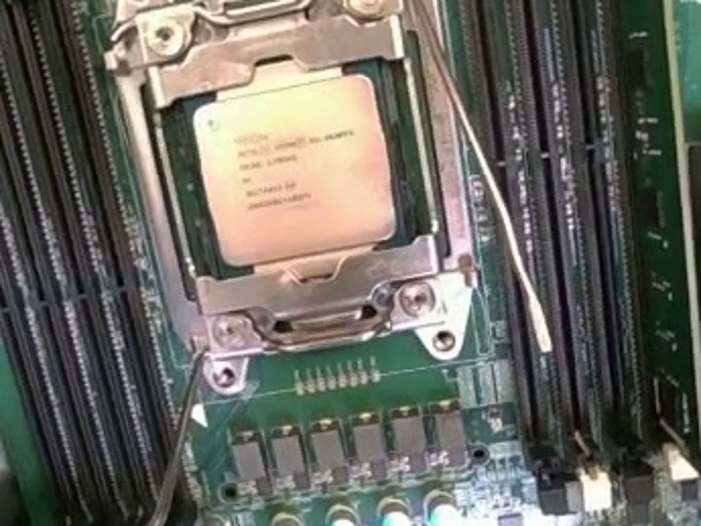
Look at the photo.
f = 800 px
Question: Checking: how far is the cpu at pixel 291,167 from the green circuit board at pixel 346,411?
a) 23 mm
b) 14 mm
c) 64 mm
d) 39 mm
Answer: c

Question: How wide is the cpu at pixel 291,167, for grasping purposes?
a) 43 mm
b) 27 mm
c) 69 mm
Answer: a

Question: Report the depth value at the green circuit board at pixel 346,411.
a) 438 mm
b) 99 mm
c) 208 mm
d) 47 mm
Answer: c

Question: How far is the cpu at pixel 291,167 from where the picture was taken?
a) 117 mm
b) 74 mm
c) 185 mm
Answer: c

